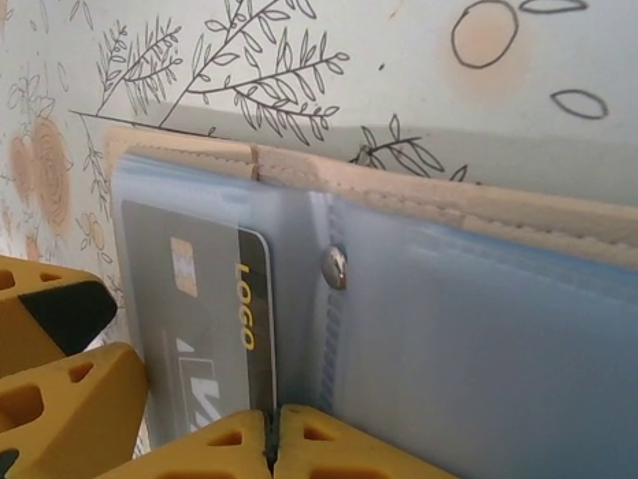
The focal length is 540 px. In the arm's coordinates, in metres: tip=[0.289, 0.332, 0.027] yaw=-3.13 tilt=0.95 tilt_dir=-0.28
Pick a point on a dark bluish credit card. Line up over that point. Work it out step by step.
Dark bluish credit card: pixel (200, 273)
Going straight down, the gripper lands at: (325, 414)
Gap right in the picture ≈ -0.019 m
Gap up in the picture ≈ 0.026 m
Picture right, in the arm's axes = (cos(yaw), sin(yaw)) = (cos(-3.13), sin(-3.13)) = (-1.000, -0.012)
Picture up, in the arm's axes = (-sin(yaw), cos(yaw)) = (0.012, -1.000)
Move = gap right * picture right + gap up * picture up = -0.019 * (-1.000, -0.012) + 0.026 * (0.012, -1.000) = (0.019, -0.026) m
Goal = tip + move = (0.289, 0.332) + (0.019, -0.026) = (0.308, 0.306) m
Length of the move = sqrt(0.019^2 + (-0.026)^2) = 0.032 m
Lined up to begin with (within 0.02 m)? 0.032 >= 0.02, so no
